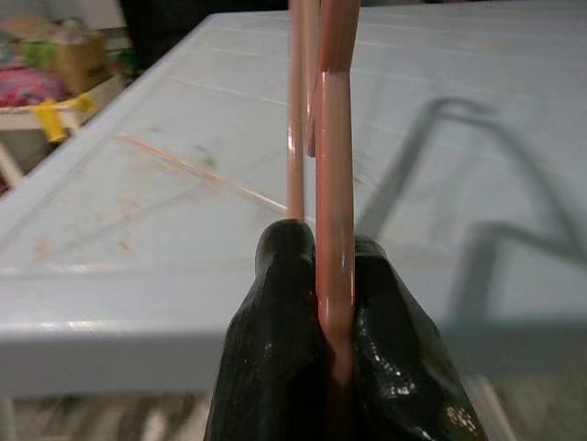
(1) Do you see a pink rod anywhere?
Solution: yes
